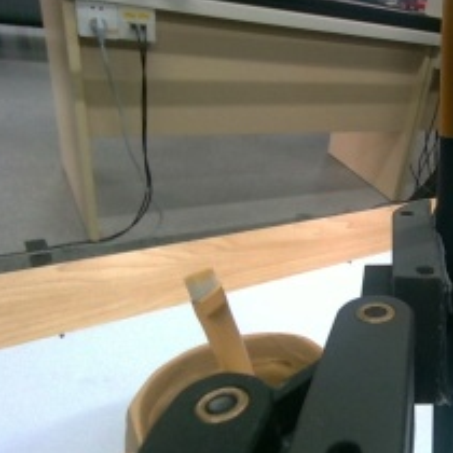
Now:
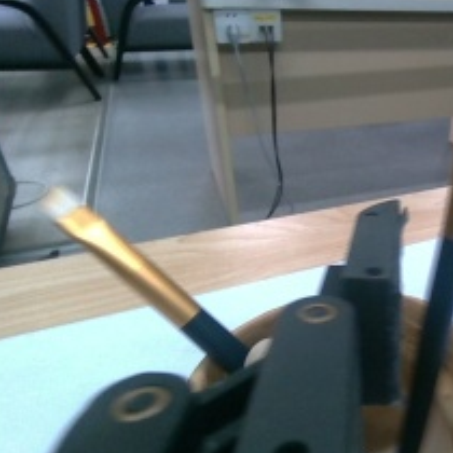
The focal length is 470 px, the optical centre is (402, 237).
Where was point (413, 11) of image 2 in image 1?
[296, 28]
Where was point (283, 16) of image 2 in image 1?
[158, 16]
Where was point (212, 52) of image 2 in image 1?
[72, 44]
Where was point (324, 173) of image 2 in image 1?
[197, 179]
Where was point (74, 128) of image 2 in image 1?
out of view
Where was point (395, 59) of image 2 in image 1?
[278, 72]
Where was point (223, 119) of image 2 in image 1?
[82, 118]
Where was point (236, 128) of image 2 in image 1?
[98, 128]
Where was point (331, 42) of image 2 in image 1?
[210, 48]
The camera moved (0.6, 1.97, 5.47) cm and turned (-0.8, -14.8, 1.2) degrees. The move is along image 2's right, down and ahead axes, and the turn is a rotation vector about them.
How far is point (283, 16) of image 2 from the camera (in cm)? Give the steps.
Match in image 1: (158, 16)
Lens distortion: small
Corrected for the turn = (158, 16) rotated by (0.8, 14.8, -1.2) degrees = (292, 32)
Shift in y = 32 - 16 = 16 px
Pixels from centre = 32 - 237 = -205 px
Depth = (focal length · move down - pixels from centre · move ahead) / shift = (470 · 1.97 - (-205) · 5.47) / 16 = (925.9 - (-1121.35)) / 16 = 2047.25 / 16 = 128.0 cm
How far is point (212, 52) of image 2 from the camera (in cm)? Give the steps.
Match in image 1: (72, 44)
Lens distortion: too large to triangulate
Estimated depth ≈ 127.8 cm
